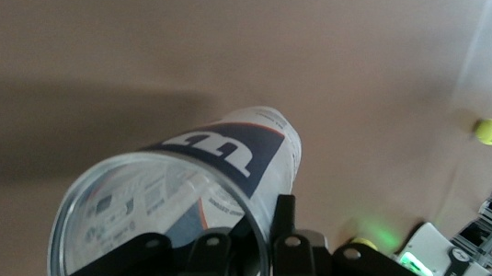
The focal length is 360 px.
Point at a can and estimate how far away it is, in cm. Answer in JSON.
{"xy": [192, 183], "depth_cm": 21.3}
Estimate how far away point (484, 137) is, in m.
0.95
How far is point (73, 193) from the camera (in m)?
0.15
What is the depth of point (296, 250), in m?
0.12
